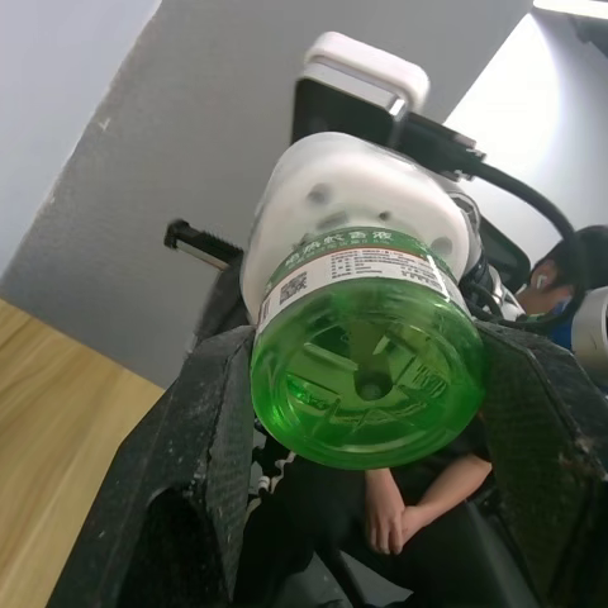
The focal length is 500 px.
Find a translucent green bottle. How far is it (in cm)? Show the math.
Pixel: (367, 364)
Edges: (367, 228), (367, 468)
Apparent size = 468 - 228 = 240 px
Actual size ≈ 4.9 cm
Depth = focal length * actual size / apparent size = 500 * 4.9 / 240 = 10.2 cm
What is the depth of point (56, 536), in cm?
32.1
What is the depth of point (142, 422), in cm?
7.0
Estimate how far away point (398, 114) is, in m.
0.164
